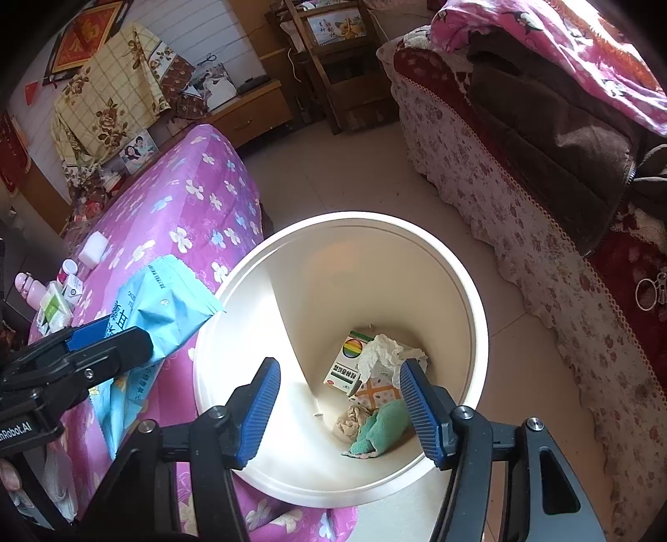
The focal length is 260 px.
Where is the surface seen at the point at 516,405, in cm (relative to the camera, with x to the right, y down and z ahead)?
(35.8, 22.3, 38.6)

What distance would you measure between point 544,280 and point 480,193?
8.69 inches

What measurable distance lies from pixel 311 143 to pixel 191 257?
1.200m

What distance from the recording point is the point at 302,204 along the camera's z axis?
918mm

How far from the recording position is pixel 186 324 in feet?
0.371

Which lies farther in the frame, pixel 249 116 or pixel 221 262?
pixel 249 116

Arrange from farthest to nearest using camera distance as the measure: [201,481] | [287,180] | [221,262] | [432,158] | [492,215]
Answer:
[287,180] → [432,158] → [492,215] → [221,262] → [201,481]

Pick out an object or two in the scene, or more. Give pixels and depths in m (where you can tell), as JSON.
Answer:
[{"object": "green cloth", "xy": [382, 430], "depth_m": 0.289}, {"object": "bin", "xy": [471, 292], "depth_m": 0.170}, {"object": "white block", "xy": [94, 248]}, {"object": "small box", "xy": [348, 367], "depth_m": 0.405}]

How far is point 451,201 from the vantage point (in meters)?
0.653

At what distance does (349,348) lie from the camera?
421 mm

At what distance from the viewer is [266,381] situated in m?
0.099

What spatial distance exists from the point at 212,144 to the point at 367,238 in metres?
0.504

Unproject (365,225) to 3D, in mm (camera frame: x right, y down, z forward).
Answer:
(27, -68, 247)

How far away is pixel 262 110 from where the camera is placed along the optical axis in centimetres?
107.7

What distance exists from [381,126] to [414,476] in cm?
138.6

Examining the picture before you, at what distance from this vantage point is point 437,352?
320mm

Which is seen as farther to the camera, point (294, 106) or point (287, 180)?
point (294, 106)

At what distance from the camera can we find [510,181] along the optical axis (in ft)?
0.950
